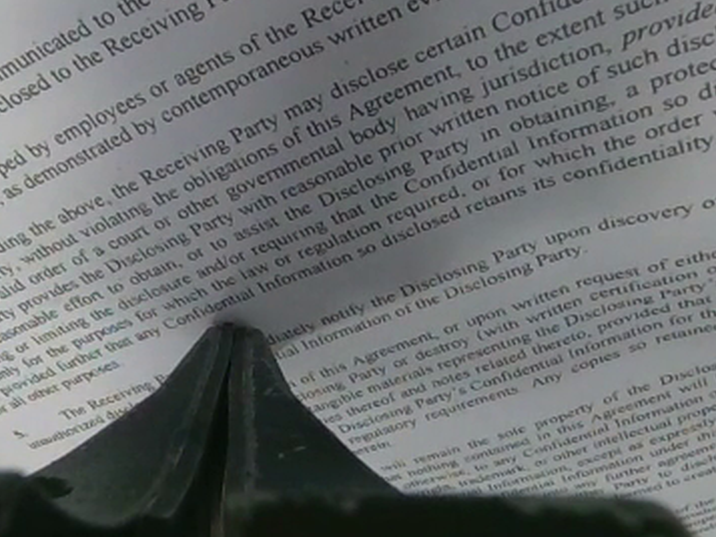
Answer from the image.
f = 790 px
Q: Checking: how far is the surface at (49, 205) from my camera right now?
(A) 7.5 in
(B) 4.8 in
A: B
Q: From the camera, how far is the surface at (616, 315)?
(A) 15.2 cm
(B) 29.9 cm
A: A
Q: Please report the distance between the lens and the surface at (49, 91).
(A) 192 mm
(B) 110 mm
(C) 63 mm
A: B
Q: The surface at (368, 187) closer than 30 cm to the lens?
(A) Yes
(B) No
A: A
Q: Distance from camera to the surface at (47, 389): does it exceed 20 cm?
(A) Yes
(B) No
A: B
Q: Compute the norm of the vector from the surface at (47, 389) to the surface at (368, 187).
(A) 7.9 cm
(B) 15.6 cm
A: A
